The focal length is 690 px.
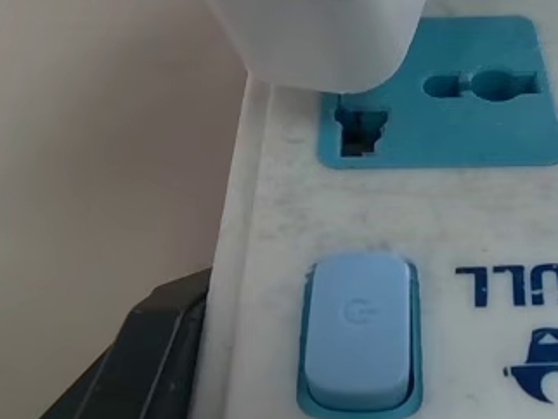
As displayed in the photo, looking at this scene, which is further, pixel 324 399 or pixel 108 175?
pixel 108 175

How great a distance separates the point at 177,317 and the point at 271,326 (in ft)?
0.037

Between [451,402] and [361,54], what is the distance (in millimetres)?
41

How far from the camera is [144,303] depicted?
8.4 centimetres

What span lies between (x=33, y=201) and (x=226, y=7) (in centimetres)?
8.1

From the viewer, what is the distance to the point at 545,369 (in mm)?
67

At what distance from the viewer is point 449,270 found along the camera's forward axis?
0.249 ft

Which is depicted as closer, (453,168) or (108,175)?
(453,168)

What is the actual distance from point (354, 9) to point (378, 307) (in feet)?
0.108

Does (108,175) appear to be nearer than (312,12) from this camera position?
No

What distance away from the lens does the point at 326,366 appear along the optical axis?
0.068 m

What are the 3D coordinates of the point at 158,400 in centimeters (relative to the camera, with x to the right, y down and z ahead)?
(-1.2, 1.9, 6.8)

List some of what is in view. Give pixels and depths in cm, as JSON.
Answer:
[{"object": "power strip", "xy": [503, 341], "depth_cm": 6.9}]

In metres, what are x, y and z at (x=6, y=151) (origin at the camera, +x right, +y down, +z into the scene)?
(-0.058, -0.012, 0.156)

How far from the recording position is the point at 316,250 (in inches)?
3.18

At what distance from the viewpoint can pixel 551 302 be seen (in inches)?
2.81

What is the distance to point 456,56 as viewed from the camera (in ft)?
0.325

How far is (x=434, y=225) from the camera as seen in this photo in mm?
80
